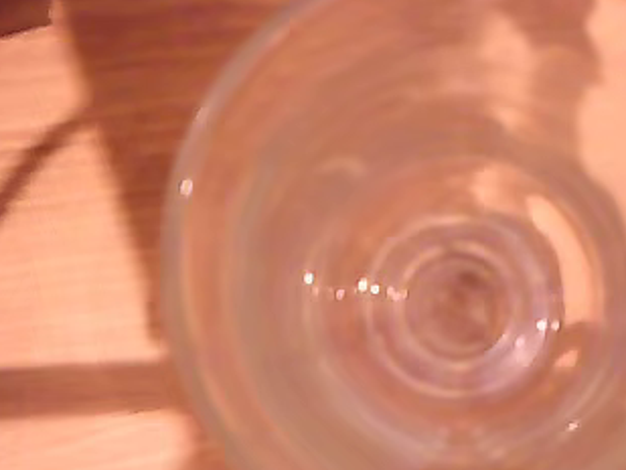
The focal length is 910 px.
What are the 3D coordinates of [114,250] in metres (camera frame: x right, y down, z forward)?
(-0.042, 0.004, 0.207)

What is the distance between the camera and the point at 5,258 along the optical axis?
0.21m

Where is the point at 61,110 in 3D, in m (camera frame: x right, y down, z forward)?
(-0.053, -0.026, 0.213)

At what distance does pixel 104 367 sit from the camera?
0.20 metres

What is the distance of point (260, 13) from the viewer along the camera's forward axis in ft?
0.69

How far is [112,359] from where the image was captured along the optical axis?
204 millimetres

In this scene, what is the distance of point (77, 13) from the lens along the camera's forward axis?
8.47 inches

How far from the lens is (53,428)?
0.20m

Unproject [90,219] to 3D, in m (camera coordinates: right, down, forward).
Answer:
(-0.047, -0.003, 0.209)

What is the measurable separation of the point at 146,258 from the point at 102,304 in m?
0.01

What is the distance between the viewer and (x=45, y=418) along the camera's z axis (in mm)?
204

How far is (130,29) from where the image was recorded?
0.21 m

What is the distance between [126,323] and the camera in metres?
0.20
